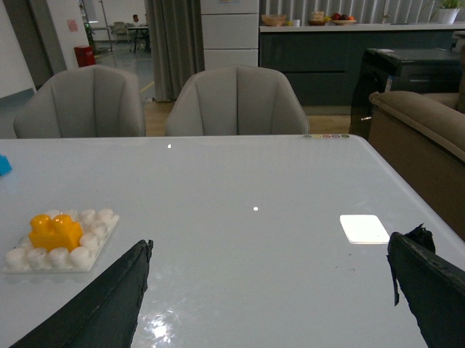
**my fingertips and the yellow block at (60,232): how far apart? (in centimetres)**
42.5

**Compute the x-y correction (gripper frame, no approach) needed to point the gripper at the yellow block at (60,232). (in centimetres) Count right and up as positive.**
(-26.5, -21.5)

